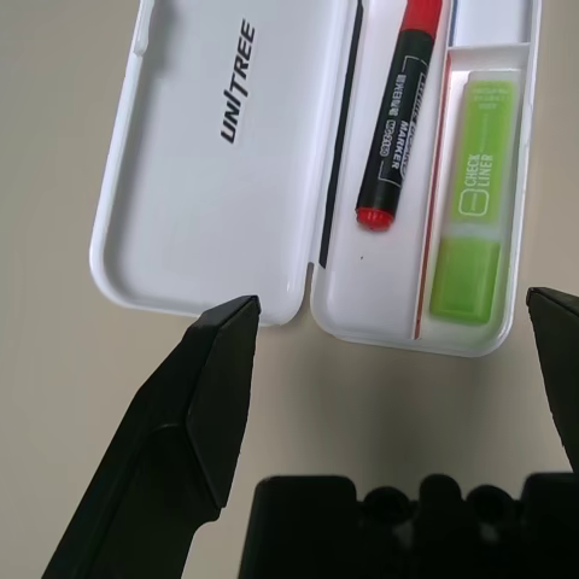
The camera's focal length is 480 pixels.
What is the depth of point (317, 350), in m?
0.212
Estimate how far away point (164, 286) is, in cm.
17.2
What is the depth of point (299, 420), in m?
0.209
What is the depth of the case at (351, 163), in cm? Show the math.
Actual size ≈ 16.0 cm
Endpoints: (112, 140), (525, 180)
Size in the image = √((525 - 112)² + (180 - 140)²) = 415 px
Distance from the camera = focal length × actual size / size in the image = 480 × 16.0 / 415 = 18.5 cm
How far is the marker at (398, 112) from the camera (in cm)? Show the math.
Actual size ≈ 1.7 cm
Endpoints: (381, 108), (417, 117)
Size in the image = √((417 - 381)² + (117 - 108)²) = 37 px
Distance from the camera = focal length × actual size / size in the image = 480 × 1.7 / 37 = 22.1 cm
